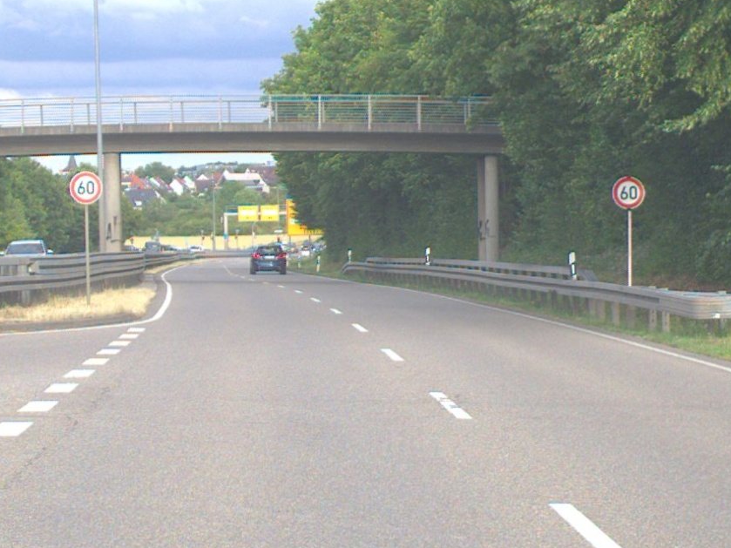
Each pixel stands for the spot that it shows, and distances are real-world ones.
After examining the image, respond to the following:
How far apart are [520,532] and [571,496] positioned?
2.15 metres

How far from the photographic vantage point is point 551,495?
1769 cm

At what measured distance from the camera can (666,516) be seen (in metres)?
16.3

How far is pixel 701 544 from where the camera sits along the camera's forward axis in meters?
14.8

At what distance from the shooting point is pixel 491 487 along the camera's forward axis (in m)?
18.0

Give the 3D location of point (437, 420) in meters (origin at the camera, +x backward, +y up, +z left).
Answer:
(-24.41, -1.19, -0.59)

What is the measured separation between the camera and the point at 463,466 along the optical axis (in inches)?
776

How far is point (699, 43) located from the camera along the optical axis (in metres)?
48.6

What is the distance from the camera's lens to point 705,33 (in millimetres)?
48403

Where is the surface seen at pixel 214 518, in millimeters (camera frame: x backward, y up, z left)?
(-15946, -1300, 806)

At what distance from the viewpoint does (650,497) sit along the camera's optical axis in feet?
57.5

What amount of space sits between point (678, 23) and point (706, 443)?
26221mm

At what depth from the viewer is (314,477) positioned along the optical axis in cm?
1863

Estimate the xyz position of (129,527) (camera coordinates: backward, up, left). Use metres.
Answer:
(-15.57, -1.32, 1.23)
